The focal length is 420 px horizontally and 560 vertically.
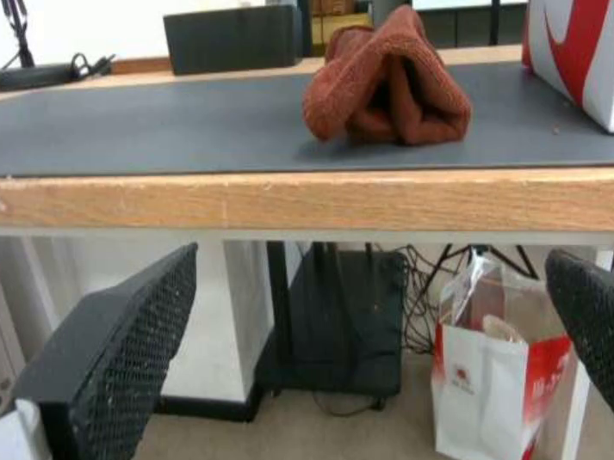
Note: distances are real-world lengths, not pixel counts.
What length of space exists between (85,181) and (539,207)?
0.887 ft

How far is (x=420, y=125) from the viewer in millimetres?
255

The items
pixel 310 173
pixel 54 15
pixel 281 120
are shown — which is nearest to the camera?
pixel 310 173

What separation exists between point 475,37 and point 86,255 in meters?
2.10

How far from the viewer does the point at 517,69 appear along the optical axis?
480mm

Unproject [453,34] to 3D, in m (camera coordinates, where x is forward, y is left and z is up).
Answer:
(2.313, -0.824, 0.823)

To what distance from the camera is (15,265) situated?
1151 millimetres

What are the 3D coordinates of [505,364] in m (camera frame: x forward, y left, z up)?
(0.838, -0.411, -0.210)

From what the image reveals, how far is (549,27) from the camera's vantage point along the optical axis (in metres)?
0.33

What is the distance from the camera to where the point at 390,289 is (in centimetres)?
140.3

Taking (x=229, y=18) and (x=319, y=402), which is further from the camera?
(x=319, y=402)

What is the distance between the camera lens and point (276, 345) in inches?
49.11

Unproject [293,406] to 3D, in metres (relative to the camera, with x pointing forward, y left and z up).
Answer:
(1.184, 0.037, -0.375)

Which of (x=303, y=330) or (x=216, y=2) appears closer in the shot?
(x=216, y=2)

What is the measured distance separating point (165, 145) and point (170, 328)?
9.46 inches

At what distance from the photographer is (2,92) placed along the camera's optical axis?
0.81 m

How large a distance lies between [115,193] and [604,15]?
1.023ft

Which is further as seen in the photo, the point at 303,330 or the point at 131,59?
the point at 303,330

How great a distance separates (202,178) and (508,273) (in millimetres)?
971

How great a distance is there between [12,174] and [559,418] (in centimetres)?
100.6

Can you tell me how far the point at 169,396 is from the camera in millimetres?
1223

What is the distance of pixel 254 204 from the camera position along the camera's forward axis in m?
0.25

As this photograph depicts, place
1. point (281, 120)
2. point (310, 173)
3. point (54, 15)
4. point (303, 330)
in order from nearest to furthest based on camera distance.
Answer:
point (310, 173) < point (281, 120) < point (54, 15) < point (303, 330)
